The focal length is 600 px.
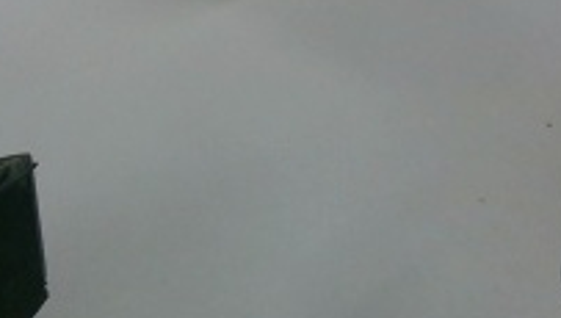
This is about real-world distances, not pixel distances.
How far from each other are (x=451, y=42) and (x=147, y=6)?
131 millimetres

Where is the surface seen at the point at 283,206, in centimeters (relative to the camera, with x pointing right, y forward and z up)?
(0.1, 18.9, -1.5)

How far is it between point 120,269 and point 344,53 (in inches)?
5.08

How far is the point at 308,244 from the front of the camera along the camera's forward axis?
7.07 inches

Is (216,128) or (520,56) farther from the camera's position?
(520,56)

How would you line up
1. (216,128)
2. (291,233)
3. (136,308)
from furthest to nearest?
(216,128) → (291,233) → (136,308)

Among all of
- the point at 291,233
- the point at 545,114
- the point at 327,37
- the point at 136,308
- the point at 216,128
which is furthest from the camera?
the point at 327,37

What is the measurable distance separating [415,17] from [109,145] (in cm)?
14.9

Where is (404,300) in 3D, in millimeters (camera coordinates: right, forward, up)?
(34, 170, -39)

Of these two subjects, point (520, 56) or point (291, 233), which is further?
point (520, 56)

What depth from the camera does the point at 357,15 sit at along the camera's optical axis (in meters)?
0.267

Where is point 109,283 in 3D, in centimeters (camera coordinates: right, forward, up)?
(-4.7, 16.3, -3.4)

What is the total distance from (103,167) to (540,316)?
0.450ft

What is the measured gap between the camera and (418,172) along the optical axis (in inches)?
8.06

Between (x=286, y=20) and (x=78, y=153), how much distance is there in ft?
0.361

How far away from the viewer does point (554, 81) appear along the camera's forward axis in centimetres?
24.6

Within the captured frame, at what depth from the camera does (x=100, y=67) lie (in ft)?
0.738

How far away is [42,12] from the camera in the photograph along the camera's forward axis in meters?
0.246

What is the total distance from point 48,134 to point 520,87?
18.0 centimetres

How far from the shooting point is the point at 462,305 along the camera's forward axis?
0.171 meters

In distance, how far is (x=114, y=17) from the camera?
24.7 cm

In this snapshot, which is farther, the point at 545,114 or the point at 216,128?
the point at 545,114

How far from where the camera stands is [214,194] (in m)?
0.189
